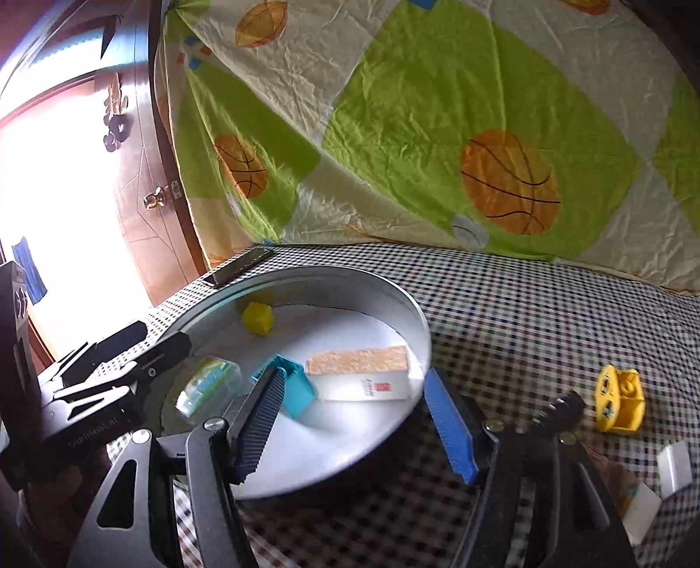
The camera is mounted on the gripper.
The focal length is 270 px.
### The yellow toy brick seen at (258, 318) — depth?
Looks like 29.7 cm.

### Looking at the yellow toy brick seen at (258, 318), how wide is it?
That'd be about 4.0 cm.

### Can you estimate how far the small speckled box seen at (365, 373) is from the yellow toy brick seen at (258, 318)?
16.4 cm

